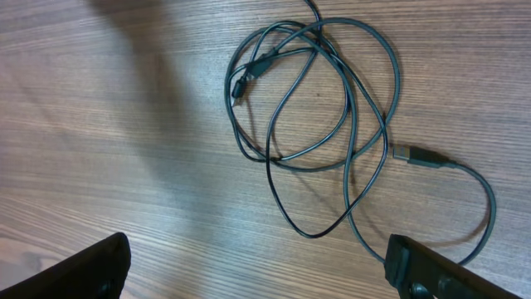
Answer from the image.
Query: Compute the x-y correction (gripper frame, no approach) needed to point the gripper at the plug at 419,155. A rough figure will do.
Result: 5in right; 1in down.
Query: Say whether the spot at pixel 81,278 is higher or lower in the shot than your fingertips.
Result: Lower.
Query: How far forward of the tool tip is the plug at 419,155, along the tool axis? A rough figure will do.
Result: 5in.
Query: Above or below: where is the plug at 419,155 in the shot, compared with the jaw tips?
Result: Above.
